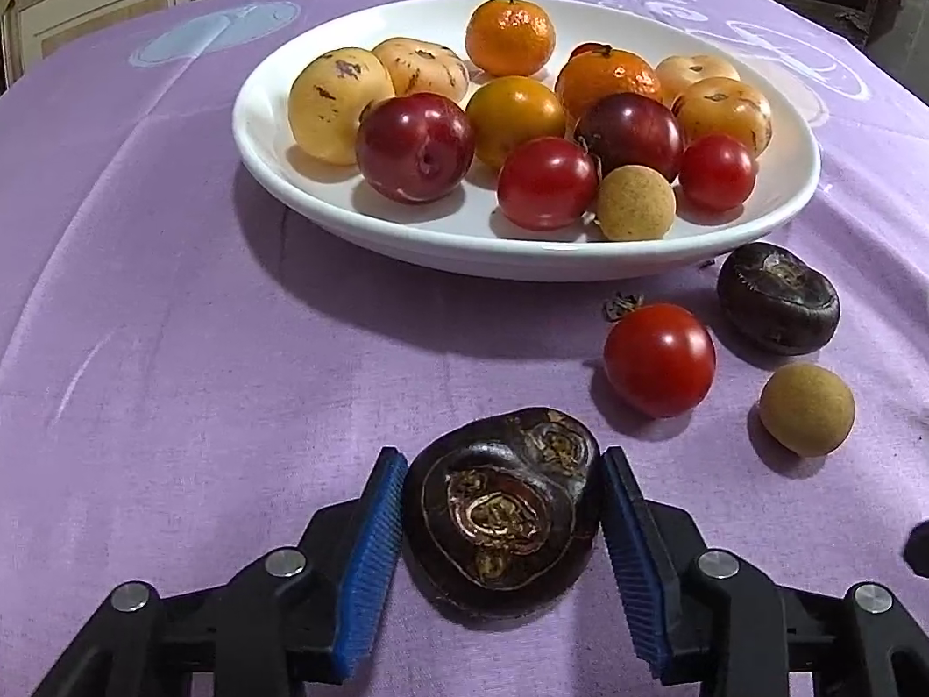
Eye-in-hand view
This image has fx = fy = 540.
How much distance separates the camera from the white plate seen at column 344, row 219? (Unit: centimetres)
14.0 centimetres.

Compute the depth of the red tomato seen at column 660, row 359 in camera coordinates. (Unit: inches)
5.3 inches.

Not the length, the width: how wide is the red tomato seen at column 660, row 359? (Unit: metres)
0.030 metres.

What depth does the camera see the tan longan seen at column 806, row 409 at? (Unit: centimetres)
12.7 centimetres.

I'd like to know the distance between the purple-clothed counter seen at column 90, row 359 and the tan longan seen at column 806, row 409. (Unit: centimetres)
22.7 centimetres.

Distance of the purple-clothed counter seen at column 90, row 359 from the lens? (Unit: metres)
0.148 metres.

